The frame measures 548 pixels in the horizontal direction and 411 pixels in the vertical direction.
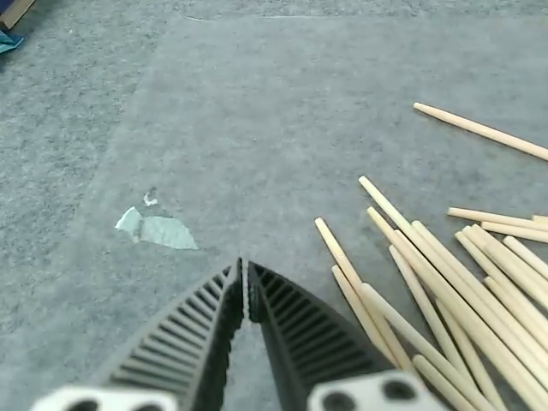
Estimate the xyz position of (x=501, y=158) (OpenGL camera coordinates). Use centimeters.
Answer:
(13.7, 2.8, -23.3)

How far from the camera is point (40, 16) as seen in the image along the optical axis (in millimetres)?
379

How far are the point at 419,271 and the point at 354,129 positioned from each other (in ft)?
0.350

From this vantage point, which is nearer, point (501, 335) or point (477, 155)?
point (501, 335)

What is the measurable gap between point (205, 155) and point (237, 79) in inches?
2.99

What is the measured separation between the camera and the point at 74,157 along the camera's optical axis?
0.271 meters

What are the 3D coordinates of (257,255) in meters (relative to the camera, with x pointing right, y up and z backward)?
(-0.009, -0.028, -0.216)

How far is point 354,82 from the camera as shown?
0.282 m

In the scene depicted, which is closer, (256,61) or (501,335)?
(501,335)

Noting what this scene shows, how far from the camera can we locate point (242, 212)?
9.15 inches

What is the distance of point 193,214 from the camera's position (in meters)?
0.235

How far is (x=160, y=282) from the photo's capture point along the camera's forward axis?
0.701ft

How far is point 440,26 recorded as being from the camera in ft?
0.998

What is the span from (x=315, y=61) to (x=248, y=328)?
207mm

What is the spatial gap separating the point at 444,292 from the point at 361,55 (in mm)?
193

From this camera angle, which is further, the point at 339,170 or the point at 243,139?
the point at 243,139

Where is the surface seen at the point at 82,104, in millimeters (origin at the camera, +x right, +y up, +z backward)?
(-148, 79, -302)

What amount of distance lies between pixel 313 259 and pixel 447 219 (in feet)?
0.255

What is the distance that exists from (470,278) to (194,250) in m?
0.146

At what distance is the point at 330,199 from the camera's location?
0.231 m

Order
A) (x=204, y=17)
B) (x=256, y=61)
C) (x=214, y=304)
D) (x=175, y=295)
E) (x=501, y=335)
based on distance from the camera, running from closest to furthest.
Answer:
(x=214, y=304)
(x=501, y=335)
(x=175, y=295)
(x=256, y=61)
(x=204, y=17)

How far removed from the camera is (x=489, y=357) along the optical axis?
0.171m

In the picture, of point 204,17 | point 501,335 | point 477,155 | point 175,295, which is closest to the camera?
point 501,335
